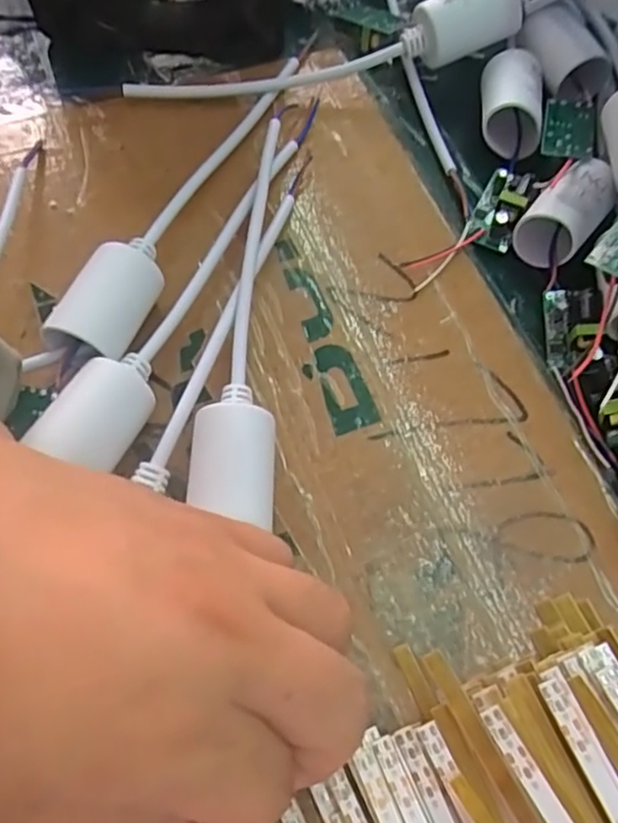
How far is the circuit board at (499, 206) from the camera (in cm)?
27.8
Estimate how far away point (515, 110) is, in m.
0.282
